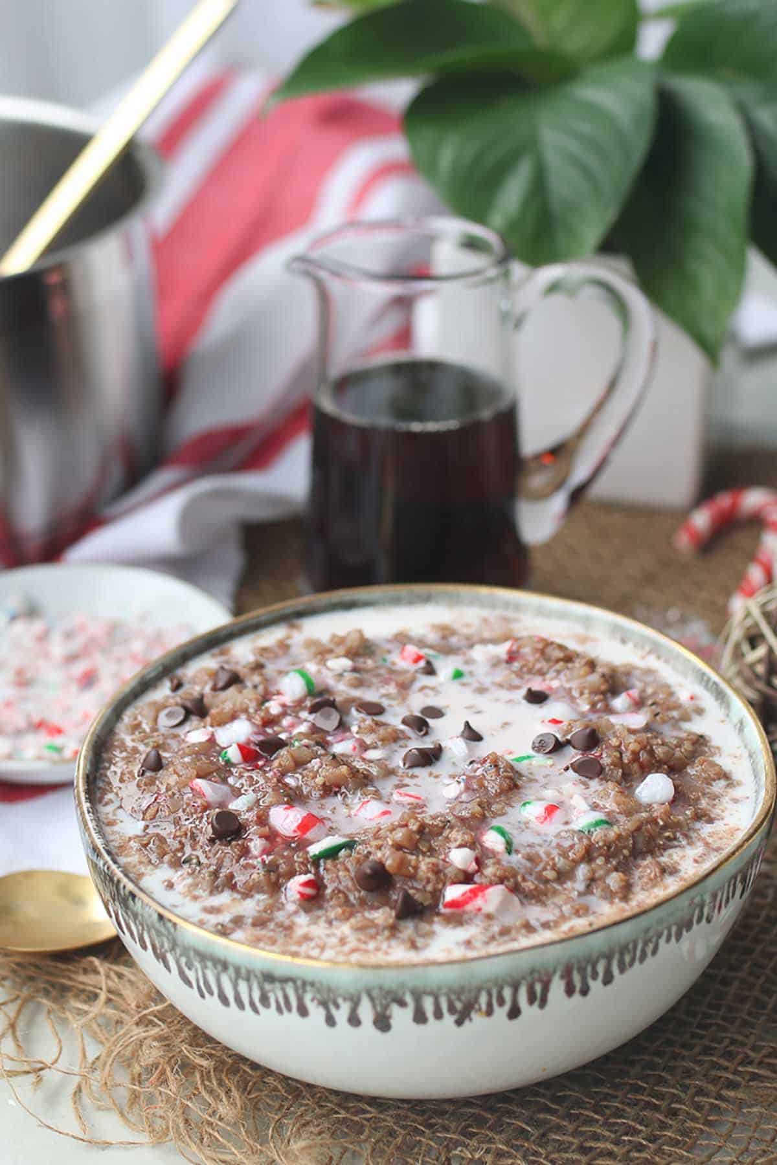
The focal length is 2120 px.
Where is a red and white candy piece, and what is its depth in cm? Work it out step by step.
Position in the image: (481, 901)
Opposite edges: (443, 896), (520, 905)
Span in pixels = √((520 - 443)² + (905 - 896)²) = 78 px
True span ≈ 1.6 cm
Depth = focal length · true span / span in pixels = 2120 · 1.6 / 78 = 43.5 cm
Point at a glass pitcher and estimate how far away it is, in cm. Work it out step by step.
Position in the image: (444, 406)
Opposite edges: (419, 580), (465, 221)
Span in pixels = √((465 - 419)² + (580 - 221)²) = 362 px
True span ≈ 10.2 cm
Depth = focal length · true span / span in pixels = 2120 · 10.2 / 362 = 59.7 cm
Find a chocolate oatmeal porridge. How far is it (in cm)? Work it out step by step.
Position in the image: (418, 783)
Opposite edges: (97, 792), (744, 769)
Span in pixels = √((744 - 97)² + (792 - 769)²) = 647 px
True span ≈ 14.3 cm
Depth = focal length · true span / span in pixels = 2120 · 14.3 / 647 = 46.9 cm
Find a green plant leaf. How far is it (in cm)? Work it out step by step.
Position in the image: (692, 209)
Opposite edges: (695, 78), (697, 342)
Span in pixels = √((697 - 695)² + (342 - 78)²) = 264 px
True span ≈ 7.6 cm
Depth = focal length · true span / span in pixels = 2120 · 7.6 / 264 = 61.0 cm
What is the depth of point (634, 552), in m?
0.65
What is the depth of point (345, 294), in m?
0.57
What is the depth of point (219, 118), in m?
0.82
